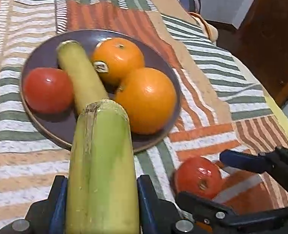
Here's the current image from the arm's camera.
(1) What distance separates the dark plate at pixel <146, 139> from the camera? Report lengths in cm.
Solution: 24.2cm
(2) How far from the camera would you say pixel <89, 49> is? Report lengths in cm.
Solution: 29.8cm
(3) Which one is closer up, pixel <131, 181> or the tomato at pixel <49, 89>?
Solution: Pixel <131, 181>
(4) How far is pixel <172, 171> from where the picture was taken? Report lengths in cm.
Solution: 23.1cm
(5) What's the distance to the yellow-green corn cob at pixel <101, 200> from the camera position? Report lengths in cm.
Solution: 9.5cm
